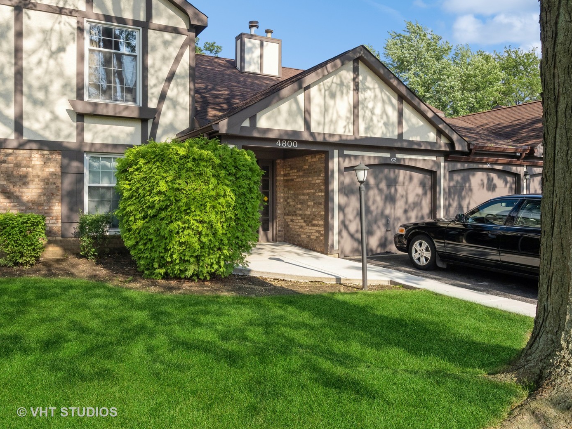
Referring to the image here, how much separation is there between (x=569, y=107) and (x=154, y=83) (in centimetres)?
1010

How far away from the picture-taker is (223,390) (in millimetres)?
4007

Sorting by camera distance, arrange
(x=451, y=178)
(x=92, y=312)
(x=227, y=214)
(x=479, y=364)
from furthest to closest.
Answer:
(x=451, y=178) → (x=227, y=214) → (x=92, y=312) → (x=479, y=364)

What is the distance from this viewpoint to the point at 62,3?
1109 centimetres

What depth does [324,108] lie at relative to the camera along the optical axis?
39.4 ft

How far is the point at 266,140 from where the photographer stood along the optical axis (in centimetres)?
1139

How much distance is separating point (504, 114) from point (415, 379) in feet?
62.0

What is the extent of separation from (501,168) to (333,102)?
241 inches

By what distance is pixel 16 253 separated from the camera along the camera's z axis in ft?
30.8

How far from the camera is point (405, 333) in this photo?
5.71 m

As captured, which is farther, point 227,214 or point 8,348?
point 227,214

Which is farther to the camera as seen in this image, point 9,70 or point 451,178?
point 451,178

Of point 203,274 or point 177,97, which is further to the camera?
point 177,97

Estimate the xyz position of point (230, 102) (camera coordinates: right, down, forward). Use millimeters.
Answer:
(-1565, -3160, 13925)

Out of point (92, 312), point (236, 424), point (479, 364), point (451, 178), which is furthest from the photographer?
point (451, 178)

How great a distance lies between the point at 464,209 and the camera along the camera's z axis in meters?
14.4

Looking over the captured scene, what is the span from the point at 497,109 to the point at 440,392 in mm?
20463

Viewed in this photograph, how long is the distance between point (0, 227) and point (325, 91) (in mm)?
7575

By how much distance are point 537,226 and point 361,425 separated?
20.0ft

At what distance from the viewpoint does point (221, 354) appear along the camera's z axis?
4799 millimetres

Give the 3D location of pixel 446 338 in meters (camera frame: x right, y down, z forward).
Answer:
(1.78, 1.38, 5.52)

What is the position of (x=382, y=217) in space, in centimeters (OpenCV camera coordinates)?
(254, 7, 1313)

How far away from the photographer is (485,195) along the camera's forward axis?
14.7 metres
